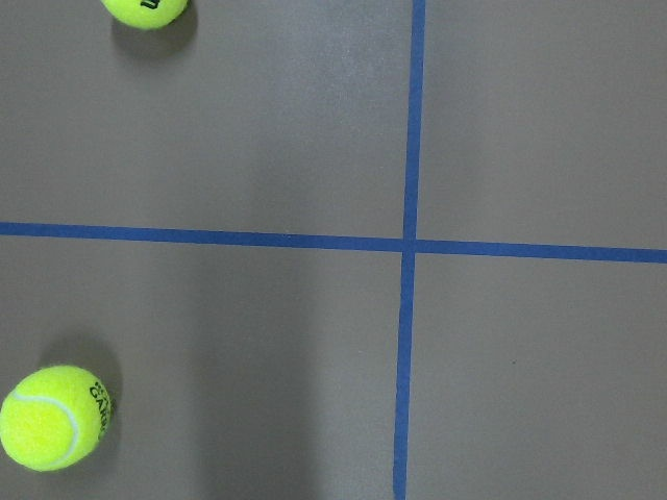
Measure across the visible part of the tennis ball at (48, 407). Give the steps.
True span ≈ 6.7 cm
Edges: (32, 374), (76, 461)
Apparent span = √((76 − 32)² + (461 − 374)²) = 97 px
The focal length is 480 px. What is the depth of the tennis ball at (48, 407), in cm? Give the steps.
Distance from the camera = focal length × true span / apparent span = 480 × 6.7 / 97 = 33.2 cm
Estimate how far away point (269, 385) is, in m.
0.37
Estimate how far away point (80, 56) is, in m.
0.39
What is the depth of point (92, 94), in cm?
38.6
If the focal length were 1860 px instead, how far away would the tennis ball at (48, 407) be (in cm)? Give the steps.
Distance from the camera = focal length × true span / apparent span = 1860 × 6.7 / 97 = 128.5 cm
